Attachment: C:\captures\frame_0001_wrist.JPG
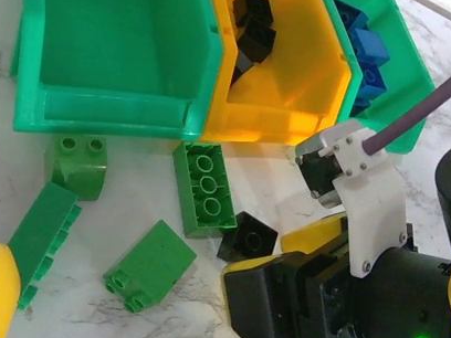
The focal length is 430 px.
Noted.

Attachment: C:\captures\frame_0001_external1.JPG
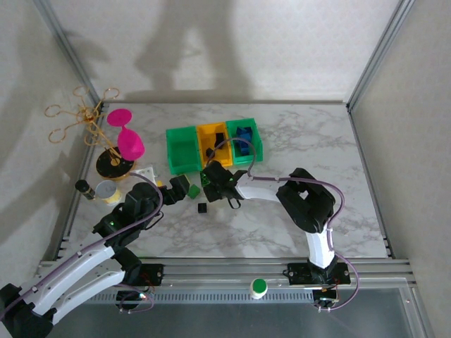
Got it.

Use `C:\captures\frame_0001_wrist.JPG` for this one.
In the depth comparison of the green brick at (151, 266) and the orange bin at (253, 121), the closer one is the green brick.
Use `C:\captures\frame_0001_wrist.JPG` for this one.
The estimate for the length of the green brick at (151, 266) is 1.9 inches.
